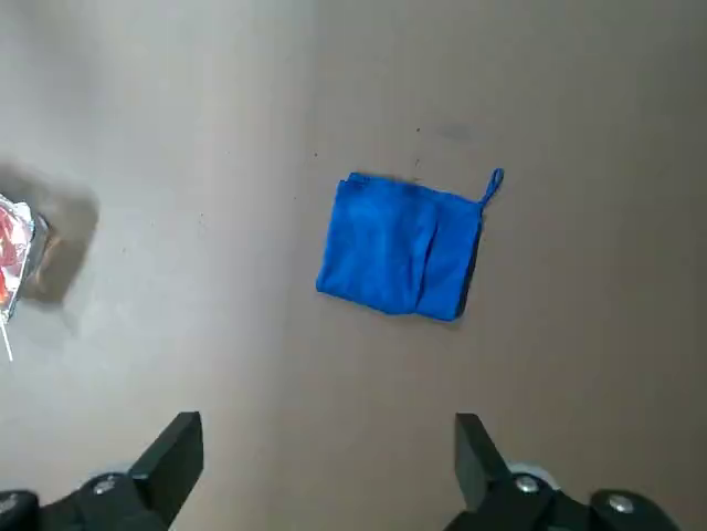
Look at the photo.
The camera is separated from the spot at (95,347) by 54.0 centimetres.
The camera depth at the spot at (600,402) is 51.3 centimetres.
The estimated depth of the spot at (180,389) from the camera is 54.1 centimetres.
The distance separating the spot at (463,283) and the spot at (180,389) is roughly 37.5 centimetres.
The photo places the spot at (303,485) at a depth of 54.6 centimetres.
